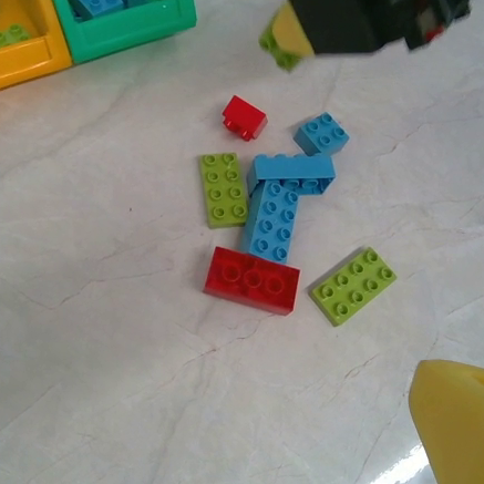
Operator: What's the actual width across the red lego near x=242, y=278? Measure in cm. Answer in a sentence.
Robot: The physical width of the red lego near x=242, y=278 comes out to 3.5 centimeters.
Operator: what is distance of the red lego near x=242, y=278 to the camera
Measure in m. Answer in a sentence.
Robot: From the viewpoint of this photo, the red lego near x=242, y=278 is 0.312 meters away.
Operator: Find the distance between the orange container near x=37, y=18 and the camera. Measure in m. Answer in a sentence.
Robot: The z-distance from the camera to the orange container near x=37, y=18 is 0.380 meters.
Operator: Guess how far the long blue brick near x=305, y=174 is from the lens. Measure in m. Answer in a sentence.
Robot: The camera sees the long blue brick near x=305, y=174 at a depth of 0.338 meters.
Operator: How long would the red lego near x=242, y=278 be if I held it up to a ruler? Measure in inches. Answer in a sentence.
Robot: Measured end to end, the red lego near x=242, y=278 is approximately 2.5 inches.
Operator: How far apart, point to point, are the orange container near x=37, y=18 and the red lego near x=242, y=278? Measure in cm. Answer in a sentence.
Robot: The 3D distance between the orange container near x=37, y=18 and the red lego near x=242, y=278 comes to 28.7 centimeters.
